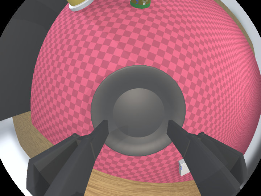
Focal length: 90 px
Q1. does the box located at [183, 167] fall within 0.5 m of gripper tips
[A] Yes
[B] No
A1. [A] Yes

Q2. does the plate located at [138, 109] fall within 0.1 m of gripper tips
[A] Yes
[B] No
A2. [A] Yes

